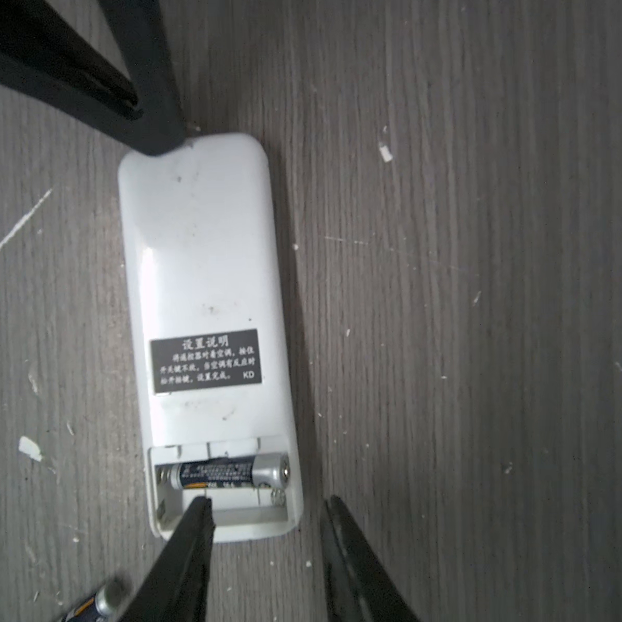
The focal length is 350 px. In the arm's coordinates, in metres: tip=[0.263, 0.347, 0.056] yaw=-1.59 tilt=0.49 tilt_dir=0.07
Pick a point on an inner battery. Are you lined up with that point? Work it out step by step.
Inner battery: at (251, 471)
Spot straight below the gripper: (269, 481)
Offset right in the picture ≈ -0.006 m
Offset up in the picture ≈ 0.003 m
Picture right, in the arm's axes = (cos(yaw), sin(yaw)) = (cos(-1.59), sin(-1.59)) = (-0.019, -1.000)
Picture up, in the arm's axes = (-sin(yaw), cos(yaw)) = (1.000, -0.019)
Move = offset right * picture right + offset up * picture up = -0.006 * (-0.019, -1.000) + 0.003 * (1.000, -0.019) = (0.003, 0.006) m
Target = tip + move = (0.263, 0.347) + (0.003, 0.006) = (0.266, 0.353) m
Distance to move = sqrt(0.003^2 + 0.006^2) = 0.007 m
Lined up (within 0.02 m)? 0.007 < 0.02, so yes
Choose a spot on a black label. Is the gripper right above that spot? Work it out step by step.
Black label: at (203, 361)
Spot straight below the gripper: (269, 481)
Offset right in the picture ≈ -0.023 m
Offset up in the picture ≈ 0.037 m
Picture right, in the arm's axes = (cos(yaw), sin(yaw)) = (cos(-1.59), sin(-1.59)) = (-0.019, -1.000)
Picture up, in the arm's axes = (-sin(yaw), cos(yaw)) = (1.000, -0.019)
Move = offset right * picture right + offset up * picture up = -0.023 * (-0.019, -1.000) + 0.037 * (1.000, -0.019) = (0.037, 0.022) m
Target = tip + move = (0.263, 0.347) + (0.037, 0.022) = (0.300, 0.369) m
Distance to move = sqrt(0.037^2 + 0.022^2) = 0.043 m
Lined up (within 0.02 m)? 0.043 >= 0.02, so no
